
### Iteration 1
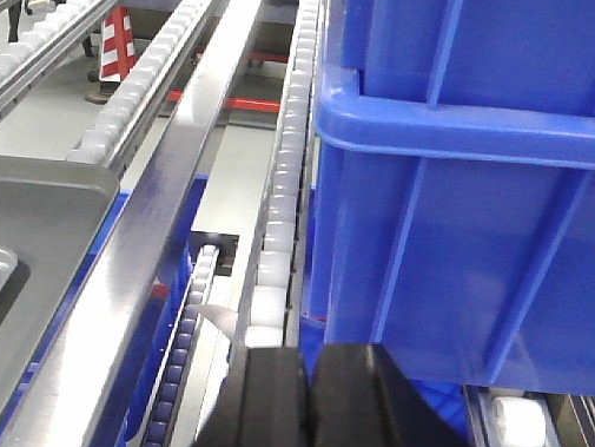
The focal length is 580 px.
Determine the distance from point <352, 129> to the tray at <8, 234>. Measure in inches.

The distance is about 11in.


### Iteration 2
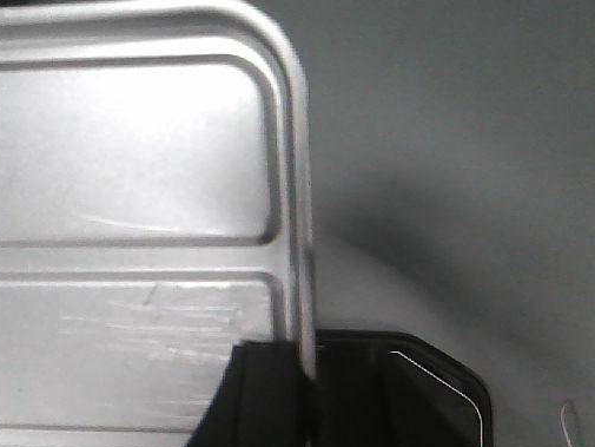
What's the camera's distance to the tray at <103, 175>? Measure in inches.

About 5in.

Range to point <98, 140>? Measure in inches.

Approximately 5in.

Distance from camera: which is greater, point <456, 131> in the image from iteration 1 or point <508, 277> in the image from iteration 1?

Point <508, 277> in the image from iteration 1, I'd say.

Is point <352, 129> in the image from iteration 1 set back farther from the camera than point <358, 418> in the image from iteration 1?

Yes.

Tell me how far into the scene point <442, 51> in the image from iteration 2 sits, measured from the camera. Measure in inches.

About 38in.

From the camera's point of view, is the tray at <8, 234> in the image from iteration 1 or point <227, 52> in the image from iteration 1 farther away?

point <227, 52> in the image from iteration 1

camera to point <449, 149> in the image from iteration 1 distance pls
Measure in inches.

9in, roughly.

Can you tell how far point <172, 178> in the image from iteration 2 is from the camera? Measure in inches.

I'd estimate 5in.

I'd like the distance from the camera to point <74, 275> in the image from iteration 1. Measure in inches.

That's 14in.

